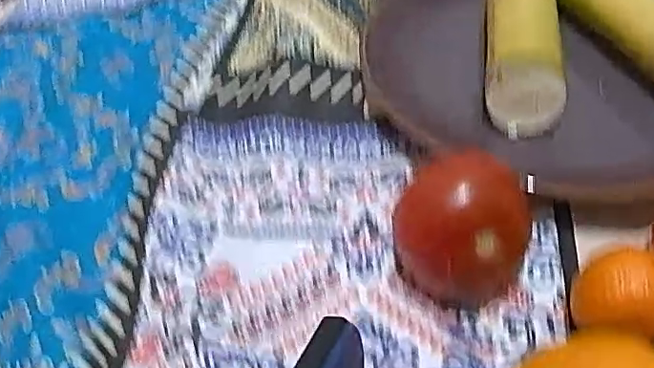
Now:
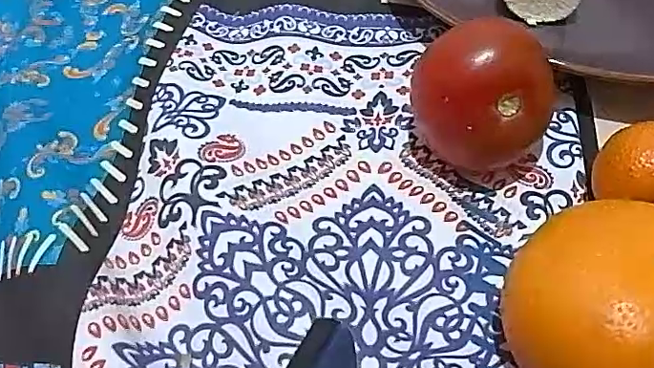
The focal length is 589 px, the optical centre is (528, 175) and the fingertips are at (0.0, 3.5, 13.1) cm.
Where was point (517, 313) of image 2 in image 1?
out of view
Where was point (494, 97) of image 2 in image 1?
[472, 234]
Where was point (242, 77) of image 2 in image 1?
[232, 201]
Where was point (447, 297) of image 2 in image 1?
out of view
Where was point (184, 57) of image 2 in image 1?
[176, 180]
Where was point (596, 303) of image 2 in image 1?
out of view
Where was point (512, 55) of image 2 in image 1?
[488, 192]
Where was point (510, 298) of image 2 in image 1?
out of view
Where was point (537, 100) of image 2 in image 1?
[514, 233]
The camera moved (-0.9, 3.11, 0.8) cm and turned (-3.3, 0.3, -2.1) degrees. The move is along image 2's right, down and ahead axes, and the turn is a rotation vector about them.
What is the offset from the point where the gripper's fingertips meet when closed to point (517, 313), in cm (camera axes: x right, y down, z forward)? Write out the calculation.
Same point in image 1: out of view, so can't triangulate
Depth by eye: about 13.9 cm
Right of the camera = (x - centre x) * depth / focal length = (517 - 528) * 13.9 / 589 = -0.3 cm
Down from the camera = (y - centre y) * depth / focal length = (313 - 175) * 13.9 / 589 = 3.3 cm
From the fingertips = (right, down, depth) - fingertips = (-0.3, 3.3, 13.9) - (0.0, 3.5, 13.1) = (-0.3, -0.2, 0.8) cm
Between the fingers? maybe
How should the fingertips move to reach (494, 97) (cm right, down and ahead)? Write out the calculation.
Same point in image 1: (472, 234)
Lens distortion: small
Corrected for the turn = (472, 234) rotated by (3.3, -0.3, 2.1) degrees = (468, 198)
Disparity in y = 198 - 97 = 101 px
Pixels from centre = 198 - 175 = 23 px
Depth = (focal length * move down - pixels from centre * move ahead) / disparity = (589 * 3.11 - 23 * 0.8) / 101 = (1831.79 - 18.4) / 101 = 1813.39 / 101 = 18.0 cm
Right of the camera = (x - centre x) * depth / focal length = (494 - 528) * 18.0 / 589 = -1.0 cm
Down from the camera = (y - centre y) * depth / focal length = (97 - 175) * 18.0 / 589 = -2.4 cm
From the fingertips = (right, down, depth) - fingertips = (-1.0, -2.4, 18.0) - (0.0, 3.5, 13.1) = (-1.0, -5.9, 4.9) cm
Between the fingers? no
